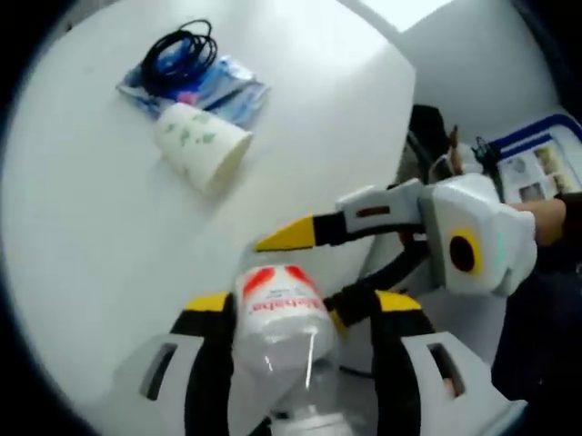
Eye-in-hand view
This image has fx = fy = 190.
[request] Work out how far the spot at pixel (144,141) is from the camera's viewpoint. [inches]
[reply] 6.0 in
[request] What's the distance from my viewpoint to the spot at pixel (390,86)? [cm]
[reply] 51.2 cm
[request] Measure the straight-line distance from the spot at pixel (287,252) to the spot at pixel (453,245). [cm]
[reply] 16.4 cm
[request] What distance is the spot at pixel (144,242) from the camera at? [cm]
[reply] 14.0 cm
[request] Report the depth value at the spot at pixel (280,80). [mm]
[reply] 266 mm
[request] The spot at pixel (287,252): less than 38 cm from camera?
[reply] yes
